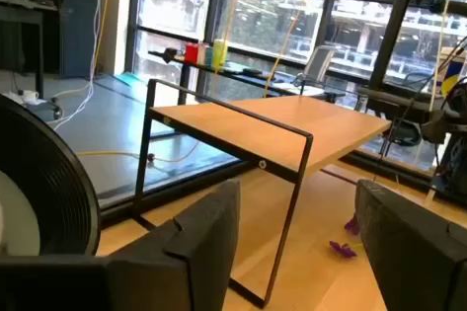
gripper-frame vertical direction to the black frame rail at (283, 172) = down
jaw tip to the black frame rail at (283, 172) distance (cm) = 15.9
